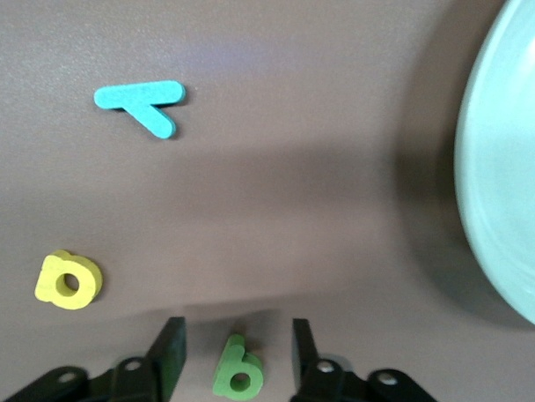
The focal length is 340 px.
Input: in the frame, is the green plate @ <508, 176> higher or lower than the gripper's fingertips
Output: In the frame, the green plate @ <508, 176> appears higher than the gripper's fingertips.
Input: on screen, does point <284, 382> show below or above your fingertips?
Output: In the image, point <284, 382> is below the fingertips.
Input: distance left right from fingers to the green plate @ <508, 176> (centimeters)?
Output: 12.4 centimeters to the right, more or less.
